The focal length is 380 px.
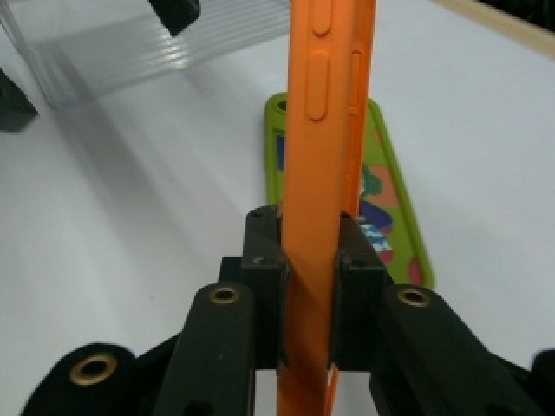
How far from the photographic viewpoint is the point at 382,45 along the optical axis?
1.051 ft

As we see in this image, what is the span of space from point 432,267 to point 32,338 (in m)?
0.188

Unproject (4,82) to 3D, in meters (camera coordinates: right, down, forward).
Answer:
(-0.083, -0.038, 0.110)

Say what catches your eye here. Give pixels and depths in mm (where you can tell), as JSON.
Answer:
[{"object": "orange phone case", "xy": [321, 130], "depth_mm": 67}, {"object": "clear plastic tray", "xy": [118, 44]}, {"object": "green phone case", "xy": [399, 215], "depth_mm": 195}, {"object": "white tabletop", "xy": [92, 226], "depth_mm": 194}]

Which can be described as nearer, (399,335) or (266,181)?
(399,335)

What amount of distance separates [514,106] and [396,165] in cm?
12.8

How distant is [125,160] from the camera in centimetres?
22.4

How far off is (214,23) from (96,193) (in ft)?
0.669

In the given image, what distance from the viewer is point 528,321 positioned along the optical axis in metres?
0.175

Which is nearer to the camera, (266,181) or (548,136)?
(266,181)

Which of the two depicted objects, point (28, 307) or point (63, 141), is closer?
point (28, 307)

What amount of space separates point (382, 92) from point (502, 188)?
4.14 inches

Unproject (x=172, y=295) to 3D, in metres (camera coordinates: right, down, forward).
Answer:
(-0.049, 0.041, 0.173)

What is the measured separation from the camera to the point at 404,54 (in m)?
0.313

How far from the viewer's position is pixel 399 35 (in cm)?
33.3

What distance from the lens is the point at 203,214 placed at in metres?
0.203

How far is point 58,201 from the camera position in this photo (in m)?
0.203

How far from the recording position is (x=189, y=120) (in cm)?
25.0
